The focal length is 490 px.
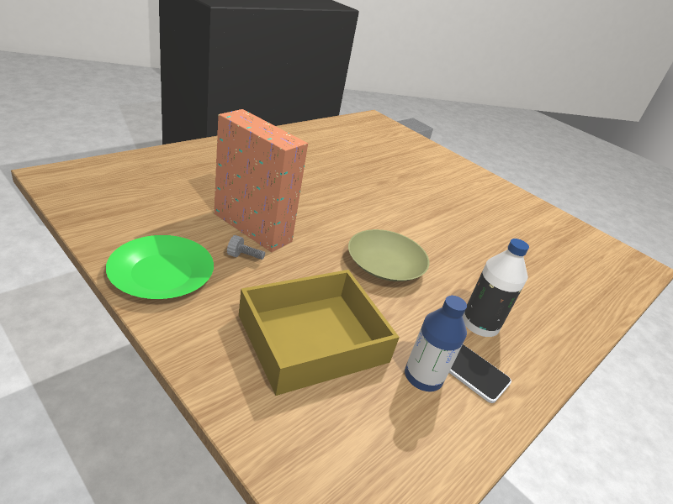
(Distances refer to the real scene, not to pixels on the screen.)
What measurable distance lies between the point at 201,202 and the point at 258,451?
58.2 centimetres

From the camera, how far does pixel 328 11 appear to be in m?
1.904

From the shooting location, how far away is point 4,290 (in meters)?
1.794

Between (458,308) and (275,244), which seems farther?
(275,244)

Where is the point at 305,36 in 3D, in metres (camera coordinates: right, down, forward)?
(-0.119, -0.836, 1.895)

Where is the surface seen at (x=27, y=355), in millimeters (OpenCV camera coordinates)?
(-1005, 338, 1590)

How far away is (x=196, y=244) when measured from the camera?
2.884 ft

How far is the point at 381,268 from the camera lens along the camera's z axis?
95.0 centimetres

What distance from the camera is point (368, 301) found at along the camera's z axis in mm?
784

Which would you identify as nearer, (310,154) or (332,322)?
(332,322)

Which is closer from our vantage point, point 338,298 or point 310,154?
point 338,298

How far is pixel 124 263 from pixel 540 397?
706 millimetres

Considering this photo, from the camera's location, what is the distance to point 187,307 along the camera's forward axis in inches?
30.59

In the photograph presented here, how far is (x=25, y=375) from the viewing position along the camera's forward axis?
1.531 metres

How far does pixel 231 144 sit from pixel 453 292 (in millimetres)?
498

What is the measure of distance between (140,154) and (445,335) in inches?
33.23

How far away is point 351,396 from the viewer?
697mm

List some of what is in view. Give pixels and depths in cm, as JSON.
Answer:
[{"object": "bottle", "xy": [437, 345], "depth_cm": 67.6}, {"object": "bowl", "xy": [388, 255], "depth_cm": 98.9}, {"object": "bolt", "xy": [239, 248], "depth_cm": 88.9}, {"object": "plate", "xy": [159, 266], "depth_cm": 83.7}]
